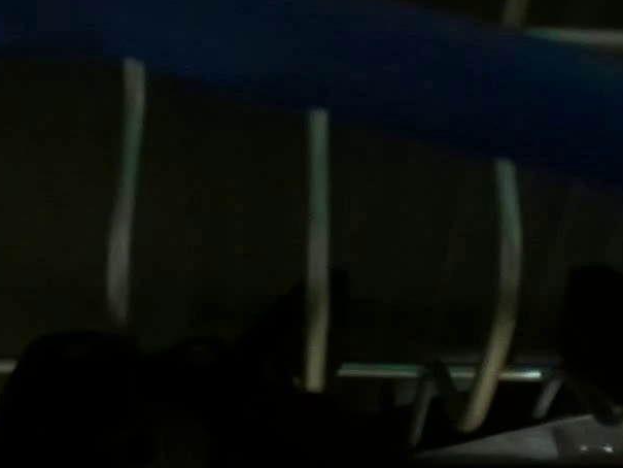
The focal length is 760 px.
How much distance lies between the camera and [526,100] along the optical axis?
0.365 ft

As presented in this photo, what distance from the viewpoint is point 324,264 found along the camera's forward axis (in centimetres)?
15.1

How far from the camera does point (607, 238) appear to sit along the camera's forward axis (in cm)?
18.6

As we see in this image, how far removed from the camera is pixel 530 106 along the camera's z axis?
11.1 cm
